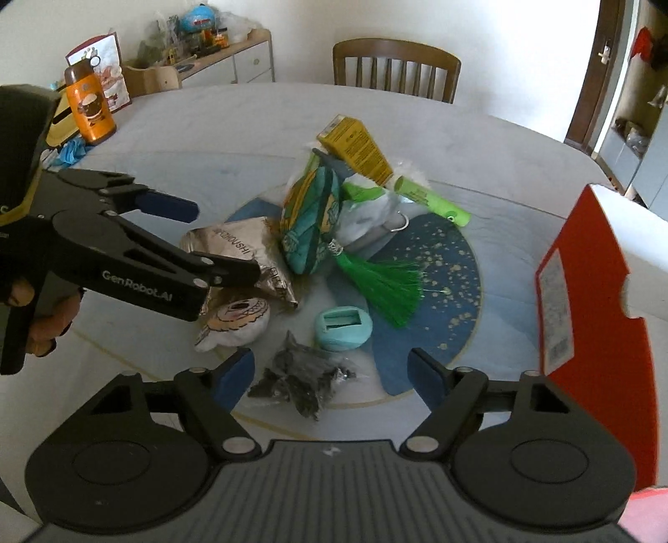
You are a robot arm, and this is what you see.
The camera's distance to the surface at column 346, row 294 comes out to 24 cm.
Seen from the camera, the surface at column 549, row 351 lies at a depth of 18 cm.
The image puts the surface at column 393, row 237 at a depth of 28 cm.
